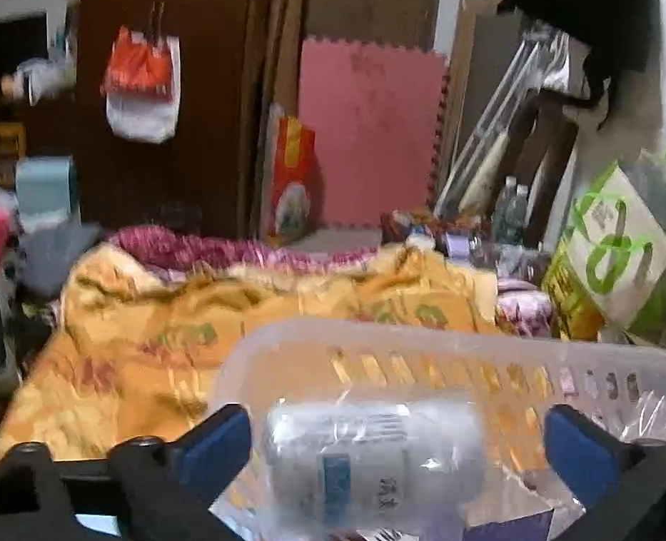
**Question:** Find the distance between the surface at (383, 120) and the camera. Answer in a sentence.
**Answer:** That's 2.617 m.

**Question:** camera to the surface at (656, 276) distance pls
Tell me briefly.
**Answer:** About 0.797 m.

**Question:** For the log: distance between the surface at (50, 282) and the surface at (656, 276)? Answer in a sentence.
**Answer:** It's about 1.242 m.

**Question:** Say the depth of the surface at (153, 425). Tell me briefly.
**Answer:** Somewhere near 0.717 m.

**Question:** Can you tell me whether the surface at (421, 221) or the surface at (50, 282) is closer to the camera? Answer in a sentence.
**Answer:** The surface at (50, 282) is nearer the lens.

